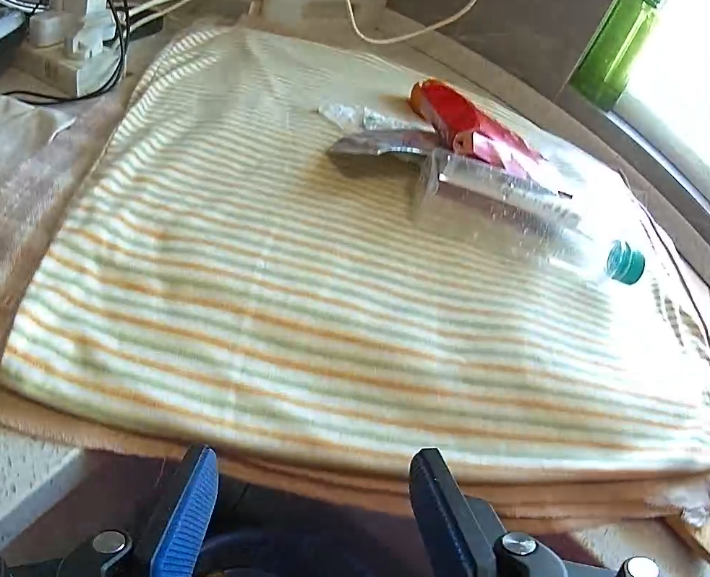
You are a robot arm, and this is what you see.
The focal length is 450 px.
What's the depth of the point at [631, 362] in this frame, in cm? 27.5 centimetres
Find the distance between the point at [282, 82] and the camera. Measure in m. 0.379 metres
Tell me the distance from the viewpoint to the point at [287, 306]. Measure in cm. 21.9 centimetres
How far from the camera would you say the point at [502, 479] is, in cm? 20.4 centimetres
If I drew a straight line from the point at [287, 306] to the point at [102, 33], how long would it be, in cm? 31.7 centimetres
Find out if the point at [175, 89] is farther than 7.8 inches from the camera Yes
